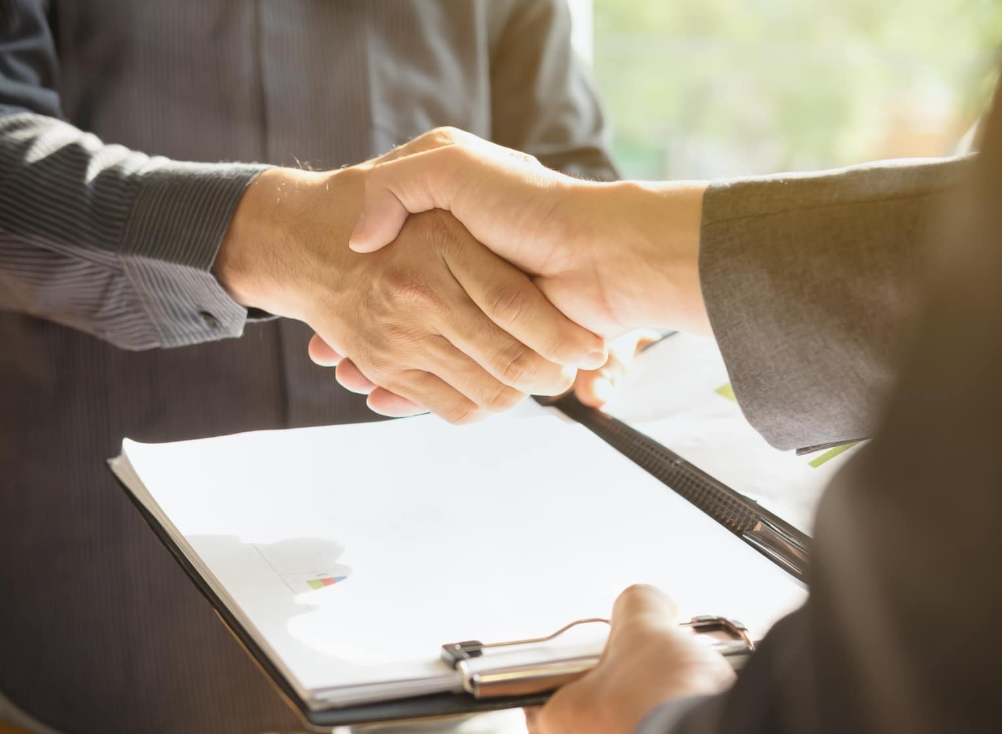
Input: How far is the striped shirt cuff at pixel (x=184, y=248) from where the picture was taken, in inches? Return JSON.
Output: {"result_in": 26.5}
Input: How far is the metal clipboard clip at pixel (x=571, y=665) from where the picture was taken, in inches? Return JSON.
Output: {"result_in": 18.1}
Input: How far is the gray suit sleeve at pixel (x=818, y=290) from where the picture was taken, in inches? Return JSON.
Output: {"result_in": 20.1}
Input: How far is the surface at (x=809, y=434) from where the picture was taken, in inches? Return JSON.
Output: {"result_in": 21.5}
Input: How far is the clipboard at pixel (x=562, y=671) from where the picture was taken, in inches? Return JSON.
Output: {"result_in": 18.0}
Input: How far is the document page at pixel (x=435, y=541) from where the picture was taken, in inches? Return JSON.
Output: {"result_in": 21.5}
